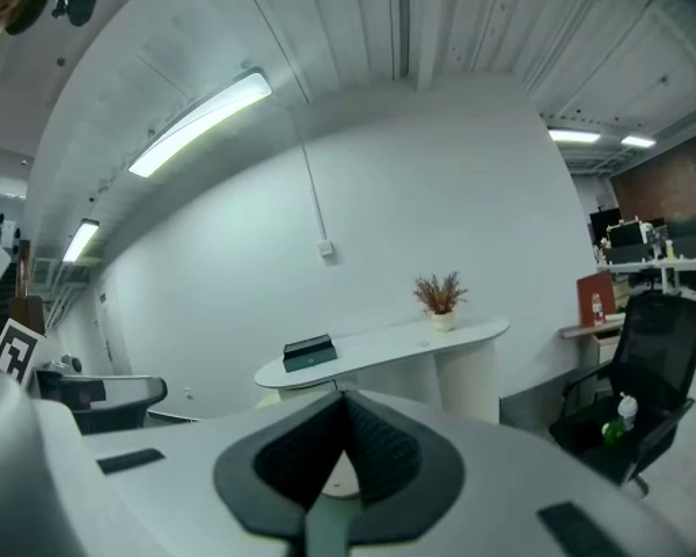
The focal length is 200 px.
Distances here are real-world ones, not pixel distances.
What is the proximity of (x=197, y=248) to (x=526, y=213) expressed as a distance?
251.4 cm

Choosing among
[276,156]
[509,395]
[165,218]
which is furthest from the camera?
[165,218]

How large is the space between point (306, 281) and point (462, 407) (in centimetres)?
112.1

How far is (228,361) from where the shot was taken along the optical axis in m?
1.432

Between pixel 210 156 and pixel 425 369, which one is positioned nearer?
pixel 425 369

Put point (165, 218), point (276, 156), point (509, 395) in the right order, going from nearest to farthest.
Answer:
point (509, 395)
point (276, 156)
point (165, 218)

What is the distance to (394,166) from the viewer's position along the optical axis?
1240mm

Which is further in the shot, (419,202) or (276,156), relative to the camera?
(276,156)

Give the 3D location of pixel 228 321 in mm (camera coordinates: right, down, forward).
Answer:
(-939, 333, 1430)

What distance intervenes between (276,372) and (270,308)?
1.976 feet

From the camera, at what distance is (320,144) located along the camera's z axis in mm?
1333

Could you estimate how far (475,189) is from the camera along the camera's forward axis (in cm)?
114.8

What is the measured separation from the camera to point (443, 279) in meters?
1.177

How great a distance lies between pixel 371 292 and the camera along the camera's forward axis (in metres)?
1.251

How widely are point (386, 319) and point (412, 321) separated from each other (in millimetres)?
160

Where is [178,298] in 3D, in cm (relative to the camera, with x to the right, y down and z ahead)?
(-157.3, 17.1, 154.7)

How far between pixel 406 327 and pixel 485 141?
1.385m

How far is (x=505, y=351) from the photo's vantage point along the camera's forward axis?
1.090 m

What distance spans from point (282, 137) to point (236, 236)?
85.6 cm

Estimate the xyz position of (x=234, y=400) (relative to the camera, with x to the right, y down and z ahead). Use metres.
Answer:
(-0.962, 1.031, 1.424)

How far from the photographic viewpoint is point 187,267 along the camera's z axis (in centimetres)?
152.6

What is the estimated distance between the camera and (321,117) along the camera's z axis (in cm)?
134.0
